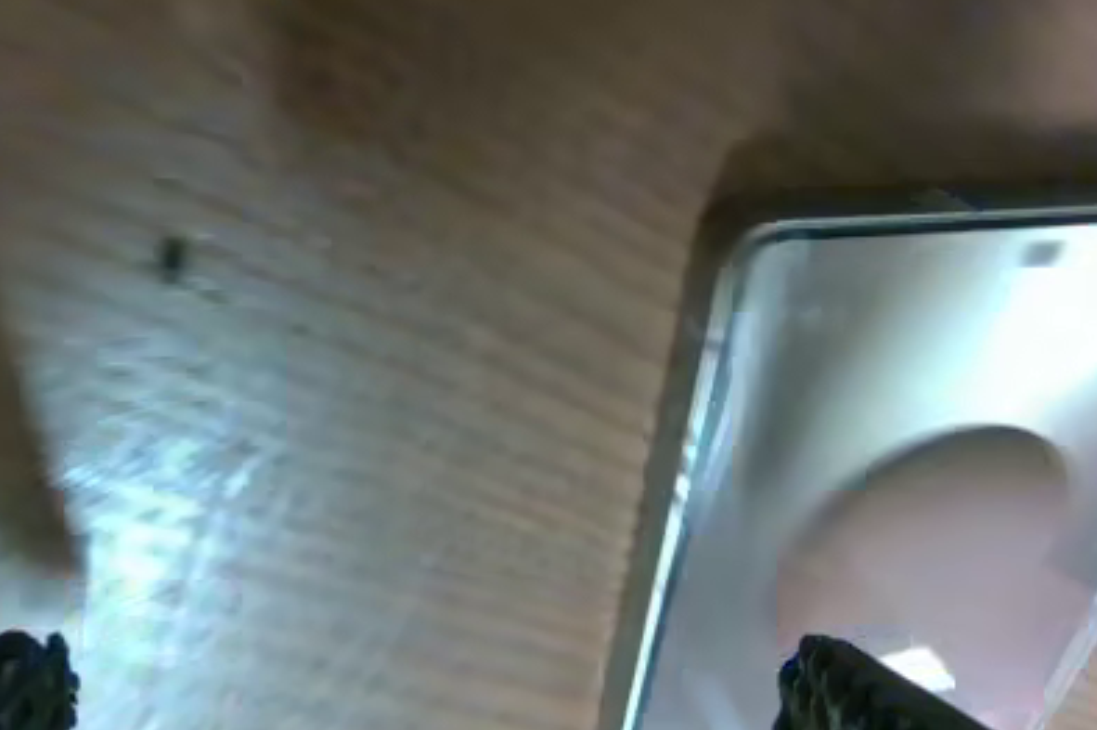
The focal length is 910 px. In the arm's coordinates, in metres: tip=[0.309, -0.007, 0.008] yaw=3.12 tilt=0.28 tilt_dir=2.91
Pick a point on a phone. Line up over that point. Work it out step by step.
Phone: pixel (950, 508)
Where the gripper would land: (376, 560)
Gap right in the image ~ 0.077 m
Gap up in the image ~ 0.002 m
Image right, in the arm's axes = (cos(yaw), sin(yaw)) = (cos(3.12), sin(3.12)) = (-1.000, 0.022)
Image up, in the arm's axes = (-sin(yaw), cos(yaw)) = (-0.022, -1.000)
Move = gap right * image right + gap up * image up = 0.077 * (-1.000, 0.022) + 0.002 * (-0.022, -1.000) = (-0.077, 0.000) m
New position = tip + move = (0.309, -0.007) + (-0.077, 0.000) = (0.232, -0.007) m
Length of the move = sqrt((-0.077)**2 + 0.000**2) = 0.077 m
Lined up to begin with (within 0.02 m)? 0.077 >= 0.02, so no
